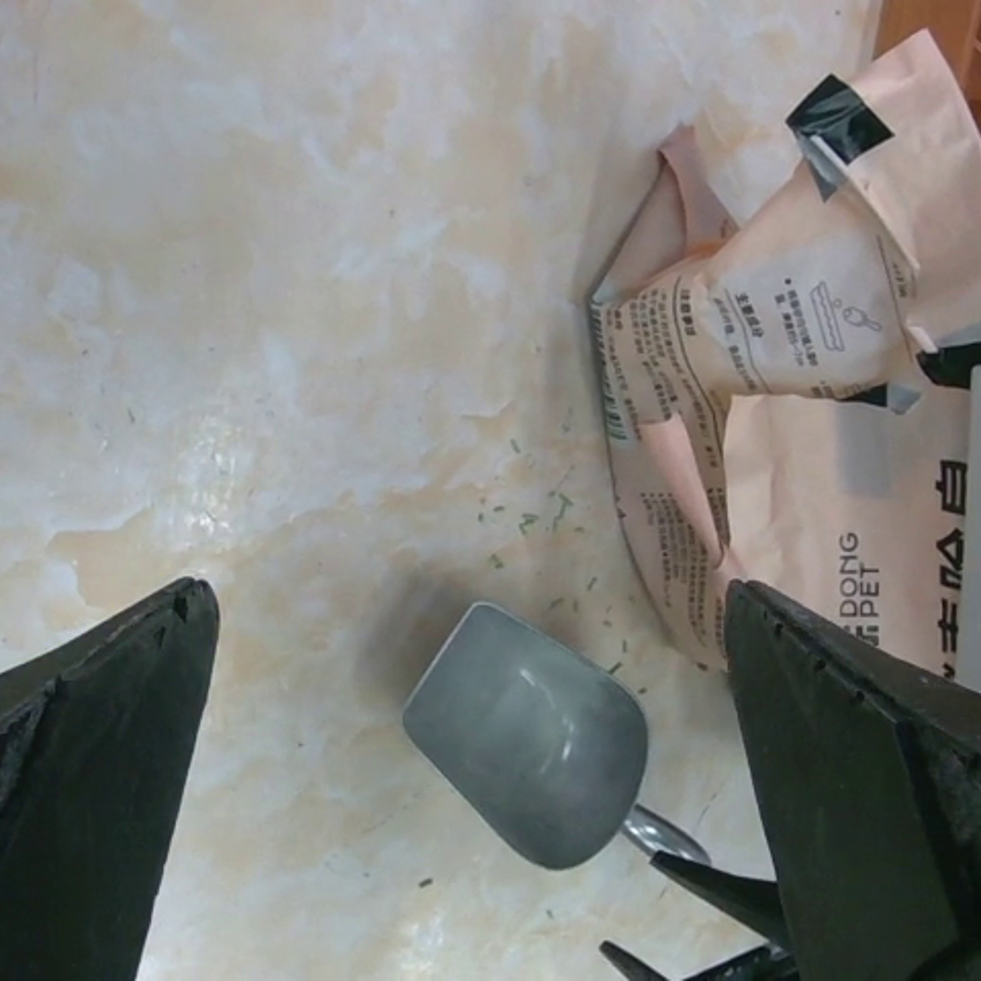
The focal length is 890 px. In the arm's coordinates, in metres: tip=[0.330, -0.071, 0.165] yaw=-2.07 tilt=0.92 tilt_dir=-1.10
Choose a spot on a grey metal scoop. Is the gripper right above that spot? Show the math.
Grey metal scoop: pixel (522, 720)
Going straight down, the gripper lands at: (165, 489)
Gap right in the picture ≈ 0.155 m
Gap up in the picture ≈ -0.118 m
Picture right, in the arm's axes = (cos(yaw), sin(yaw)) = (cos(-2.07), sin(-2.07)) = (-0.479, -0.878)
Picture up, in the arm's axes = (-sin(yaw), cos(yaw)) = (0.878, -0.479)
Move = gap right × picture right + gap up × picture up = 0.155 × (-0.479, -0.878) + (-0.118) × (0.878, -0.479) = (-0.178, -0.080) m
New position = tip + move = (0.330, -0.071) + (-0.178, -0.080) = (0.152, -0.151) m
Length of the move = √((-0.178)² + (-0.080)²) = 0.195 m
Lined up (within 0.02 m)? 0.195 ≥ 0.02, so no
